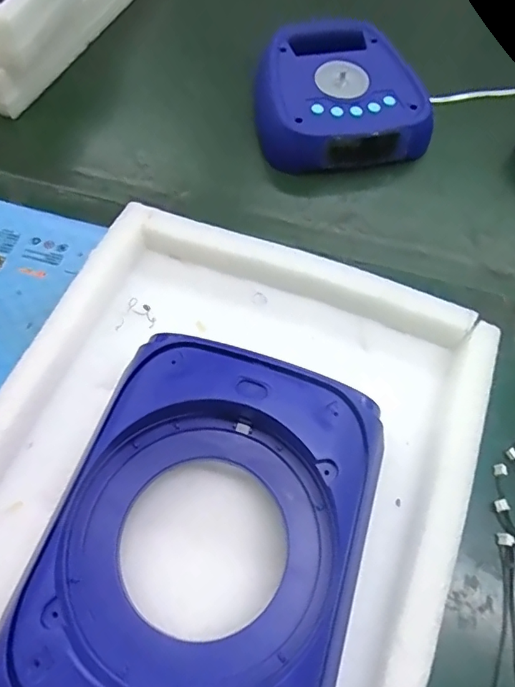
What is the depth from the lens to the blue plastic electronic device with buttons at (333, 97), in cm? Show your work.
Edges: (254, 106), (432, 106)
Actual size across the view: about 18.2 cm
Apparent size = 432 - 254 = 178 px
Focal length: about 500 px
Depth = focal length * actual size / apparent size = 500 * 18.2 / 178 = 51.1 cm
